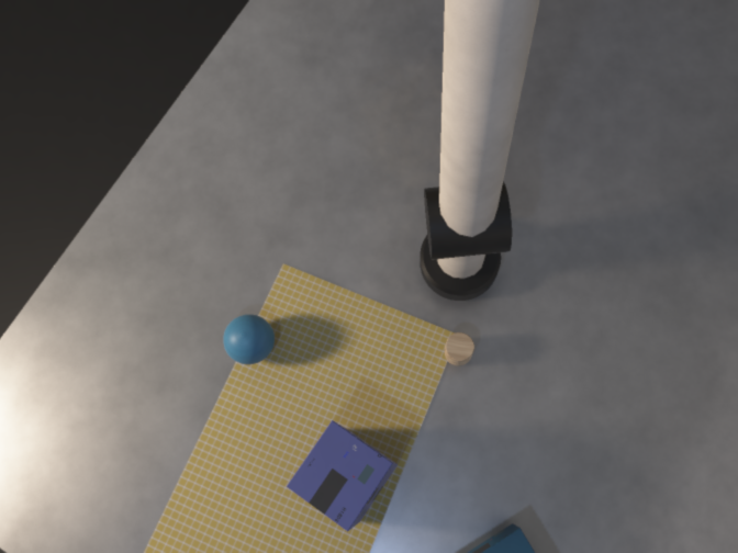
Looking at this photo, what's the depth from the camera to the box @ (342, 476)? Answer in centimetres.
about 69.3cm

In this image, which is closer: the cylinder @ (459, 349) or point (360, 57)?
the cylinder @ (459, 349)

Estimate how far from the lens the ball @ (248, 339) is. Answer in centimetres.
about 81.7cm

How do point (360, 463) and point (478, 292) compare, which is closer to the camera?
point (360, 463)

